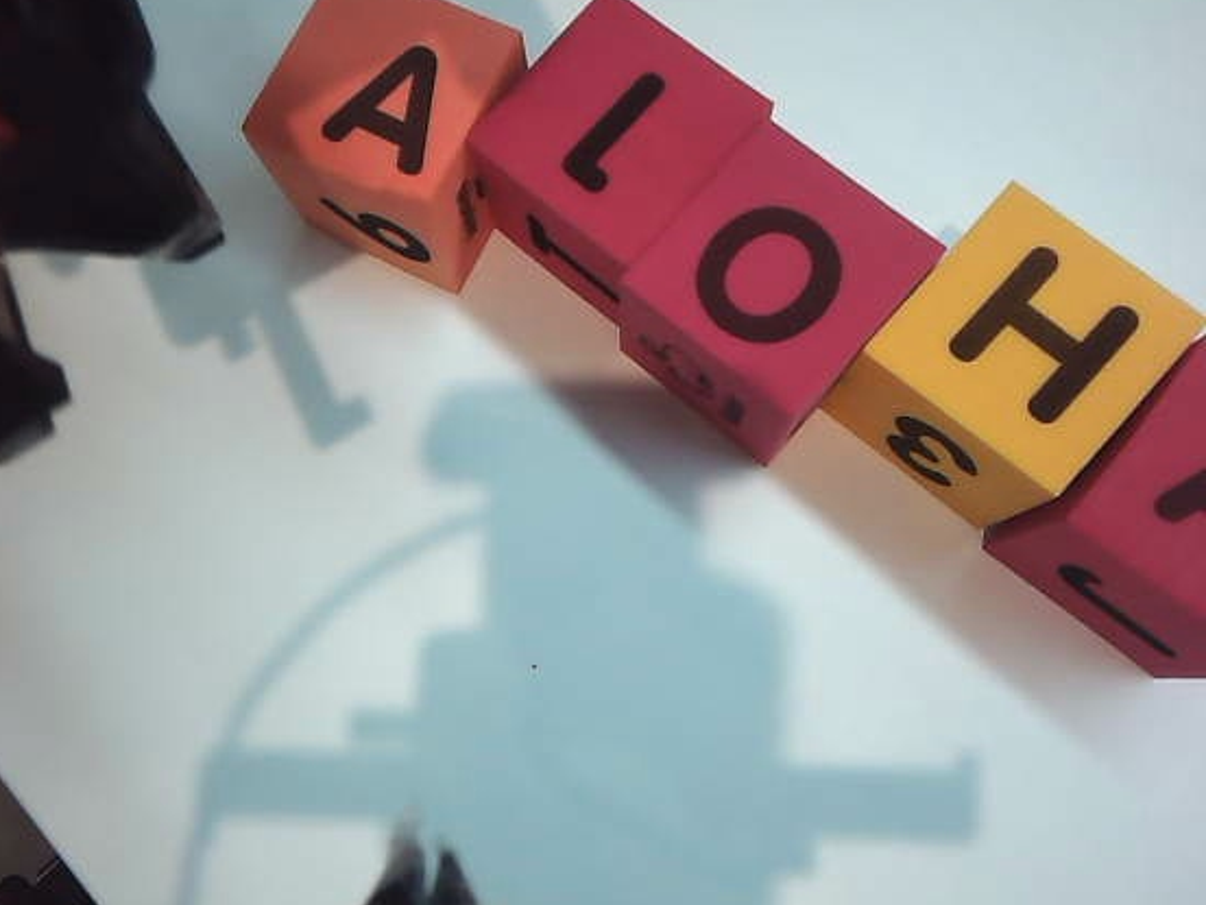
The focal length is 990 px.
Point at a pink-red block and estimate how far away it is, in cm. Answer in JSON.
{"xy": [598, 147], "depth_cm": 23.0}
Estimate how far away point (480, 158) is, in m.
0.23
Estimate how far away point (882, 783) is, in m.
0.24
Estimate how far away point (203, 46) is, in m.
0.30
